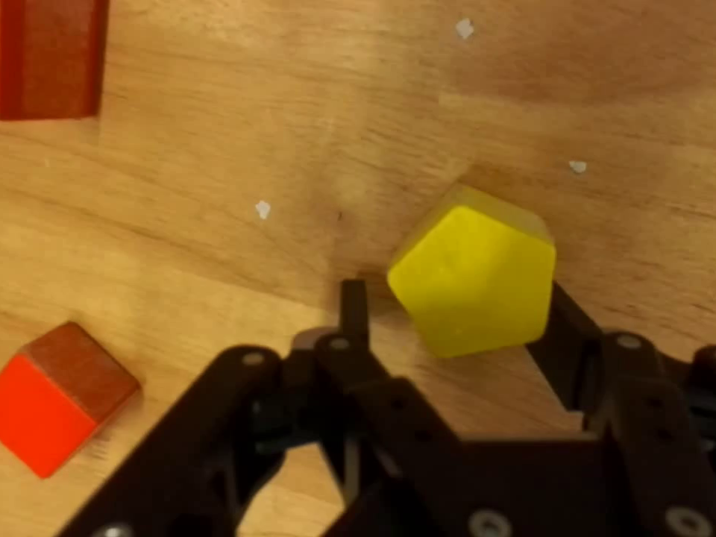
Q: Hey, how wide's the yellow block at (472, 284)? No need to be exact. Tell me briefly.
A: The yellow block at (472, 284) is approximately 4 centimetres in width.
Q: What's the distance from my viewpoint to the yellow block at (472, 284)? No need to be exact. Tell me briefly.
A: The estimated depth of the yellow block at (472, 284) from the camera is 14 centimetres.
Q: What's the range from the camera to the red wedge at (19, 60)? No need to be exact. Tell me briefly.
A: The depth of the red wedge at (19, 60) is 14 centimetres.
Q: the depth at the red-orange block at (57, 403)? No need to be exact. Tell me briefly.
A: The distance from the camera to the red-orange block at (57, 403) is 18 centimetres.
